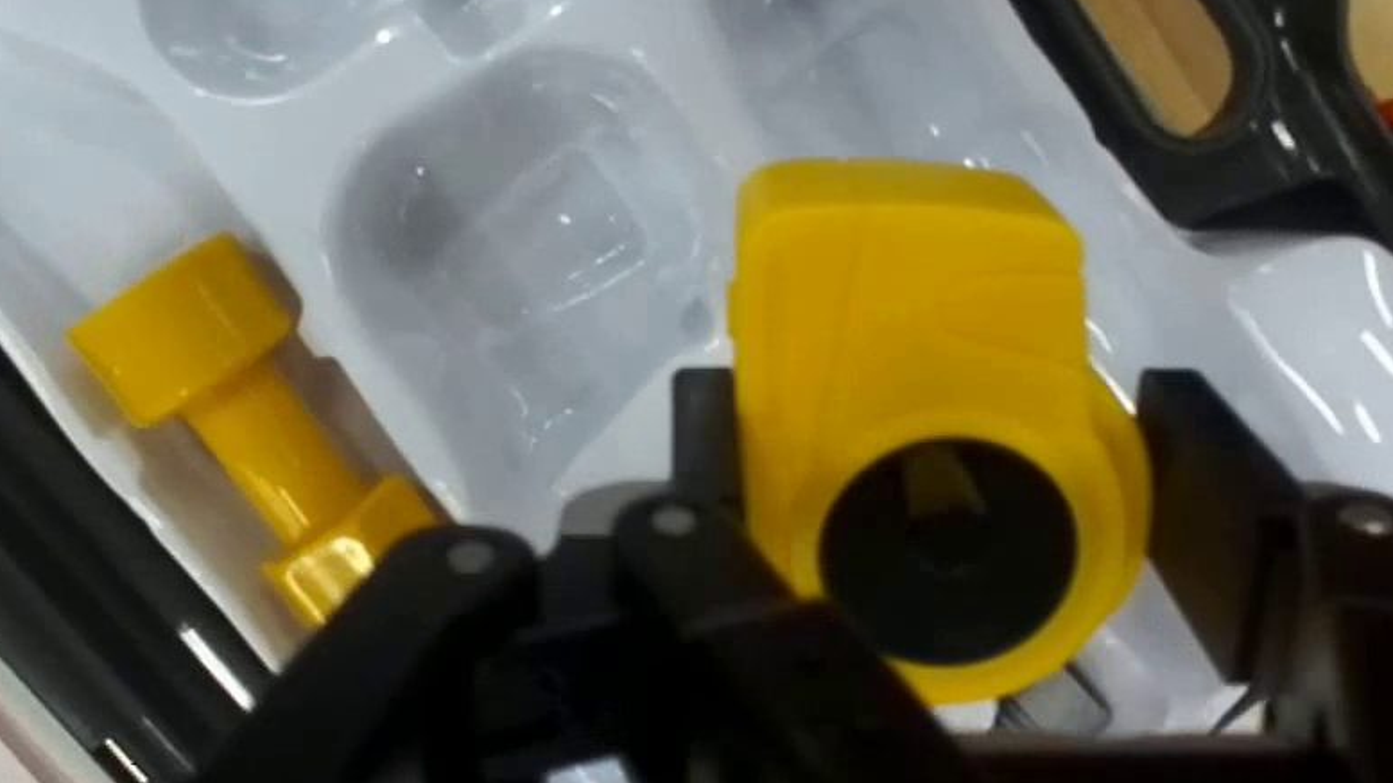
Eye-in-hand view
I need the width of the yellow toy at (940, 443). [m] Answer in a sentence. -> Edge to edge, the yellow toy at (940, 443) spans 0.047 m.
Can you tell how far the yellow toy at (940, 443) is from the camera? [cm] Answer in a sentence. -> Measured from the camera, the yellow toy at (940, 443) is 15.3 cm away.
